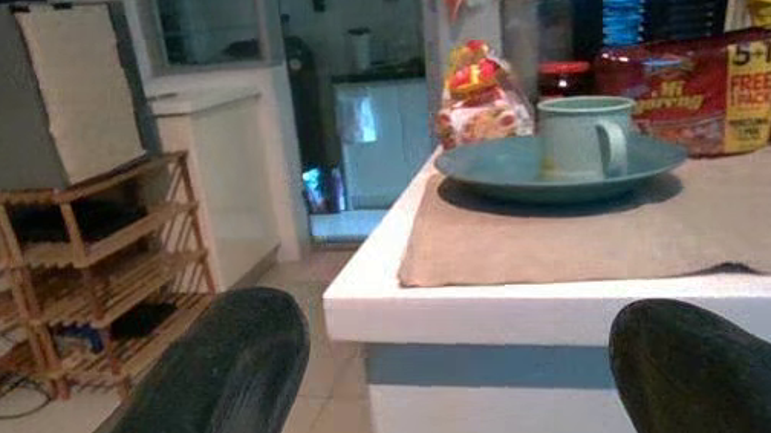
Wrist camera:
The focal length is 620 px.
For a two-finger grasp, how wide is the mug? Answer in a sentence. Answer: I'd put it at 2.7 in.
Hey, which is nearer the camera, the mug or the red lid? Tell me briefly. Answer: the mug
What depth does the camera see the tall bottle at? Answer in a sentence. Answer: I'd estimate 29.4 in.
